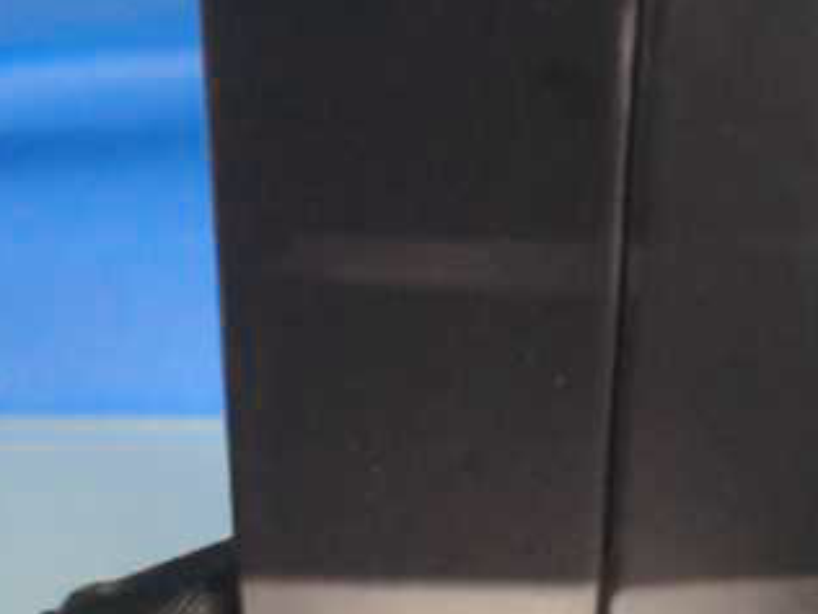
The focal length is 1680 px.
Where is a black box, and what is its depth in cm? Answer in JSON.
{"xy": [423, 32], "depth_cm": 10.7}
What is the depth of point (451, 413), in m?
0.122
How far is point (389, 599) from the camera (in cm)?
13.1
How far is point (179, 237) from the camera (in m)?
0.371
